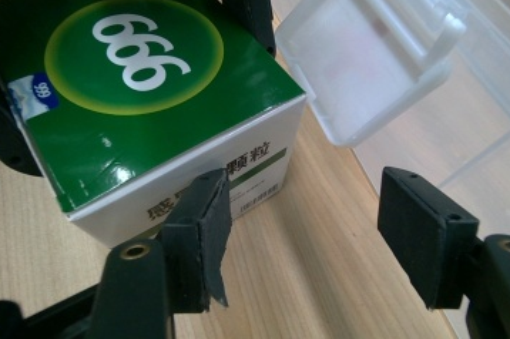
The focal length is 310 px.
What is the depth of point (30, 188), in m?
0.15
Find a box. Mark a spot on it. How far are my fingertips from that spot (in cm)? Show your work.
Where the fingertips would meet: at (304, 185), depth ≈ 11.2 cm
Box: at (155, 100), depth ≈ 9.0 cm
Forward = object depth - fingertip depth = 9.0 - 11.2 = -2.2 cm
Right of the fingertips ≈ -4.5 cm
Down from the fingertips ≈ -2.6 cm
Total distance = sqrt(forward^2 + right^2 + down^2) = sqrt((-2.2)^2 + (-4.5)^2 + (-2.6)^2) = 5.6 cm
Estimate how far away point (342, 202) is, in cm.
16.6
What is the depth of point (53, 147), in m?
0.08
